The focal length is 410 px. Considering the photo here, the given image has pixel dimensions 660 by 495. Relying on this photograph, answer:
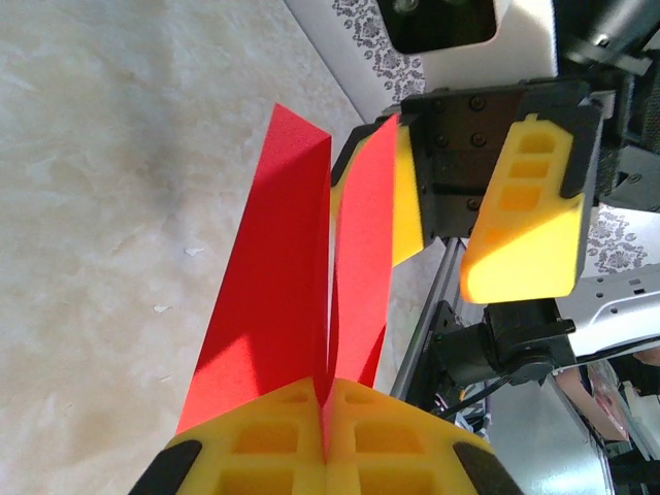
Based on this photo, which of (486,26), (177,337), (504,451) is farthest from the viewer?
(504,451)

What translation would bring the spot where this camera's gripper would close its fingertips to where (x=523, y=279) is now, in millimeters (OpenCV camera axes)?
(57, -26, 23)

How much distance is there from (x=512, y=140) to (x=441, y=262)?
51.9 centimetres

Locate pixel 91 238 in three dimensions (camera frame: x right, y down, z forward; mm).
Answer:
(-139, -7, 242)

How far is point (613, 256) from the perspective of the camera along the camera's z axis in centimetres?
64.0

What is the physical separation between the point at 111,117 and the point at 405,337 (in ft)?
1.166

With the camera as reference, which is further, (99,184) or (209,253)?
(209,253)

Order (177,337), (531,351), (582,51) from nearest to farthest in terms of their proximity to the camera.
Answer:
1. (582,51)
2. (177,337)
3. (531,351)

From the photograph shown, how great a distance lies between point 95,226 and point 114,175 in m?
0.044

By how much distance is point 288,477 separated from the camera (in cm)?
5.8

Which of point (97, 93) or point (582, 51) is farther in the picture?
point (97, 93)

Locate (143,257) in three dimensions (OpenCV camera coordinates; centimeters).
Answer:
(-11.6, 0.4, 26.2)

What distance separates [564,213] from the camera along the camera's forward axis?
10.9cm

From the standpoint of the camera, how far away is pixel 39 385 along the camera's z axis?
192mm

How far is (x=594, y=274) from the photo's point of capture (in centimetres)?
66.2

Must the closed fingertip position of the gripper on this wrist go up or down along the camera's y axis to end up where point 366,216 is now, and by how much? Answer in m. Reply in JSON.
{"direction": "up", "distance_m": 0.045}

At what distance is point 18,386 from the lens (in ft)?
0.611

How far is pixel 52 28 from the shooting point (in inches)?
11.23

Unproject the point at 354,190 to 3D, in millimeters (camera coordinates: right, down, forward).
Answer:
(9, -18, 122)

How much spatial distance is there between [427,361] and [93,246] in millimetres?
357

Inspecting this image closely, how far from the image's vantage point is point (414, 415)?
7.3 centimetres

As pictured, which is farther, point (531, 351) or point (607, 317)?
point (531, 351)

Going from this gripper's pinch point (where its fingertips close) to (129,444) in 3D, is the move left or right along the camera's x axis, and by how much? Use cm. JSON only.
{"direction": "left", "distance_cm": 10.2}

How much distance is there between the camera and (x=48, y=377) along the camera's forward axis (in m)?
0.196

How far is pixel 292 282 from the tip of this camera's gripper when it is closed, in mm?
32

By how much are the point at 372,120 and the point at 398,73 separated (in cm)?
8.4
